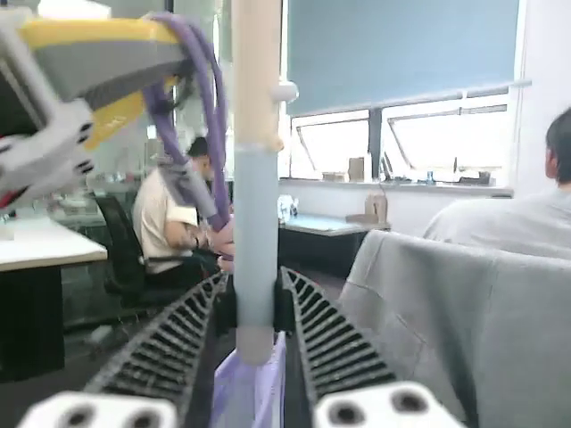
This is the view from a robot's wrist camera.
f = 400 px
distance camera pixel (322, 103)
Give it in feet. Format: JSON Answer: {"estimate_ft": 10.4}
Looking at this photo, what's the depth of pixel (526, 133) (feet)? Format: JSON Answer: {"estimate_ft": 7.4}
Can you tell me whether pixel (518, 151) or pixel (494, 212) is closer to the camera? Format: JSON Answer: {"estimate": "pixel (494, 212)"}
Let me check the distance from pixel (497, 192) to pixel (469, 24). Give it in feet. Format: JSON Answer: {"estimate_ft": 3.3}
Please report the distance between the lens and pixel (497, 192). Give it in feet. Format: JSON Answer: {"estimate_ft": 7.9}
What is the depth value of pixel (469, 24) (feet)? Format: JSON Answer: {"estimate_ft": 7.7}
